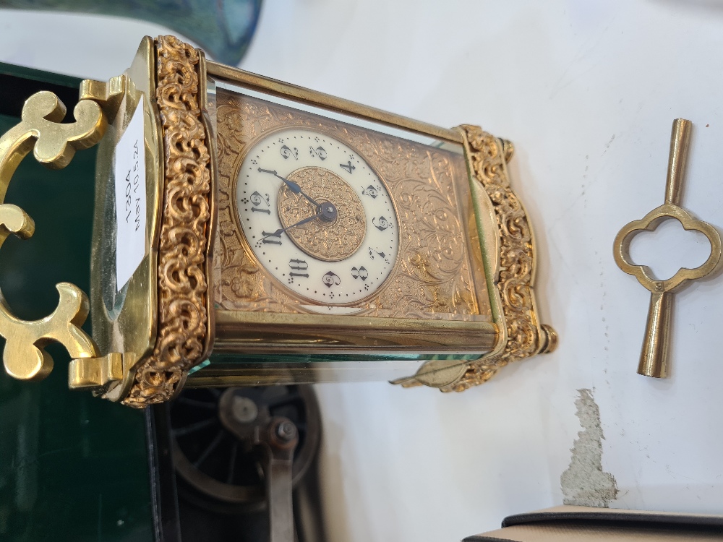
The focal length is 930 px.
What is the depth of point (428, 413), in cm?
29.6
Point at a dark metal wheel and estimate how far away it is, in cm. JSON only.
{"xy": [228, 455], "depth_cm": 31.8}
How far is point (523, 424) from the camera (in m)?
0.260
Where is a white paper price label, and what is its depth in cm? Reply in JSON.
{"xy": [131, 199], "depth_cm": 21.9}
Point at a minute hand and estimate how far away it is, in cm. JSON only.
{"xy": [291, 186], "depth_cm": 22.8}
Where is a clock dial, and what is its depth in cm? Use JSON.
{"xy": [317, 217], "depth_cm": 23.0}
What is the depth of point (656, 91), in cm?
23.3
